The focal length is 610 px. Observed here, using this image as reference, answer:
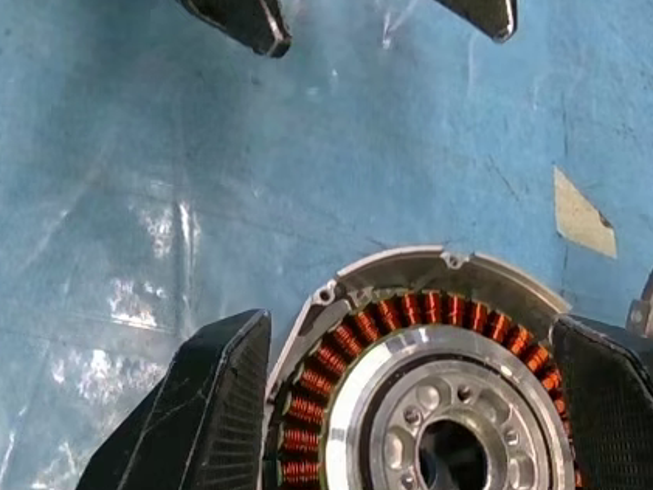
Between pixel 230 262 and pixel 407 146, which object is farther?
pixel 407 146

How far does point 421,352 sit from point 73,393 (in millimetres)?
76

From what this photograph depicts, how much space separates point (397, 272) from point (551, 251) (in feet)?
0.245

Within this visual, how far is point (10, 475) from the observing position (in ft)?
0.400

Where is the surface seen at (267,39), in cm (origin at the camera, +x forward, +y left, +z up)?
(10.4, 1.0, 3.4)

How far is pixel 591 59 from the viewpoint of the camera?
0.245 m

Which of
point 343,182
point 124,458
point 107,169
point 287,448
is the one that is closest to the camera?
point 124,458

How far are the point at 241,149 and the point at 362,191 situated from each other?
36mm

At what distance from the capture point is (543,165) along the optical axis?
0.687ft

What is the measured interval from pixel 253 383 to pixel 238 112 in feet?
0.338

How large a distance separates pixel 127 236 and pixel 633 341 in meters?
0.115

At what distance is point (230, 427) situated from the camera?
76 millimetres

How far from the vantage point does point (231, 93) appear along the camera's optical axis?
7.01 inches

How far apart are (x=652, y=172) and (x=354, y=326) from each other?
0.156 metres

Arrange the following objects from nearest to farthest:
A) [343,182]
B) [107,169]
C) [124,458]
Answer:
[124,458] → [107,169] → [343,182]

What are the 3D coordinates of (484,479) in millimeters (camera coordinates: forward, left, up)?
(127, -33, -50)

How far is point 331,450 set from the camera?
0.400ft

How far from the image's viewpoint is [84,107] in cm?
16.1

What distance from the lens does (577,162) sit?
21.6cm

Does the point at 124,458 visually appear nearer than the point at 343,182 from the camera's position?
Yes

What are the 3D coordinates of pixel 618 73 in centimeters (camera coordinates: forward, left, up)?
(24.8, -11.9, 7.0)

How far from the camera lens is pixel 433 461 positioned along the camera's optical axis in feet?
0.422
